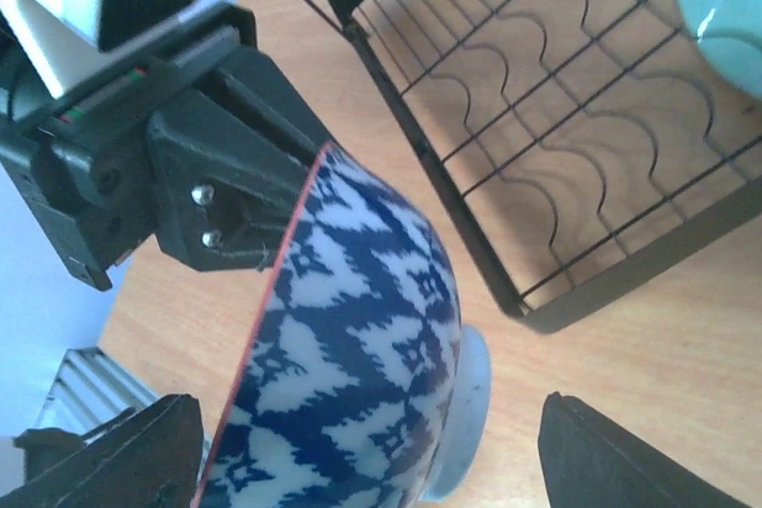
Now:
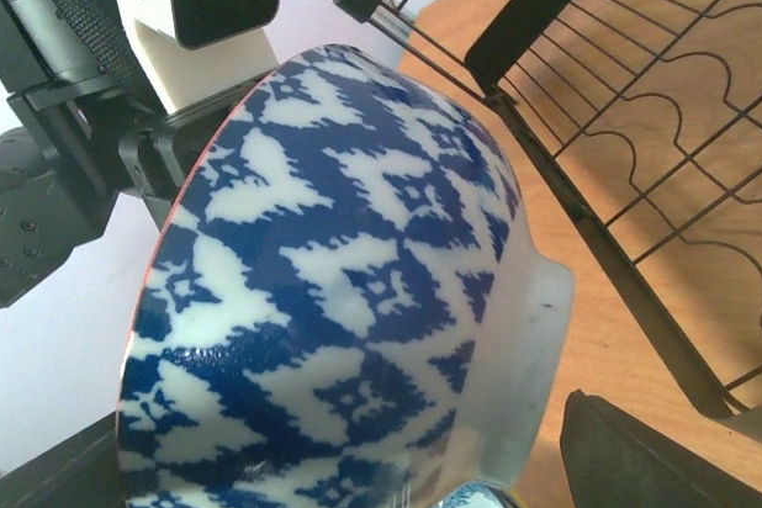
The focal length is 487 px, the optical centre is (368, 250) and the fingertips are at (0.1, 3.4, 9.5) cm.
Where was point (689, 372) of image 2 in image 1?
[498, 284]
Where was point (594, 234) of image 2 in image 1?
[433, 169]
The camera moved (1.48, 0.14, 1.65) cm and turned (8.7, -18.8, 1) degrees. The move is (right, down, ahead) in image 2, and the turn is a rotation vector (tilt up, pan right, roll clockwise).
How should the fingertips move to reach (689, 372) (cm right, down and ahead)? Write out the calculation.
Same point in image 1: (498, 284)
Lens distortion: small, but the parallax is too slight for a reliable depth
Estimated depth ~ 23.9 cm
Right of the camera ~ 16.0 cm
Down from the camera ~ 6.1 cm
From the fingertips = (right, down, depth) - fingertips = (16.0, 6.1, 23.9) - (0.1, 3.4, 9.5) = (15.9, 2.7, 14.4) cm
Is that point where the fingertips would close? no
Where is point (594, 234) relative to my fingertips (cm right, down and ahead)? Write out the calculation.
Same point in image 1: (433, 169)
Lens distortion: small, but the parallax is too slight for a reliable depth
Estimated depth ~ 30.5 cm
Right of the camera = (x - centre x) * depth / focal length = (594 - 368) * 30.5 / 487 = 14.2 cm
Down from the camera = (y - centre y) * depth / focal length = (234 - 250) * 30.5 / 487 = -1.0 cm
From the fingertips = (right, down, depth) - fingertips = (14.2, -1.0, 30.5) - (0.1, 3.4, 9.5) = (14.1, -4.4, 21.0) cm
Is that point where the fingertips would close? no
